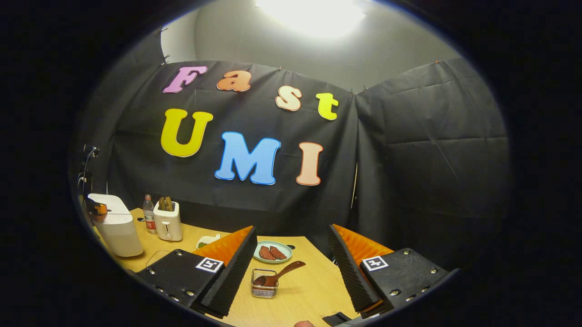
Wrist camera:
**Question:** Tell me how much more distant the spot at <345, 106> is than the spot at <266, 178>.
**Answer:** about 274mm

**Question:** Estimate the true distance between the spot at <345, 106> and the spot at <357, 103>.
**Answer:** about 147mm

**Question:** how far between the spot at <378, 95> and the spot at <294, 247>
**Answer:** about 1322mm

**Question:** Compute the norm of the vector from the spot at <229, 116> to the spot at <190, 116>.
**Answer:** about 246mm

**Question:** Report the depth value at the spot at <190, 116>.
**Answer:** about 662mm

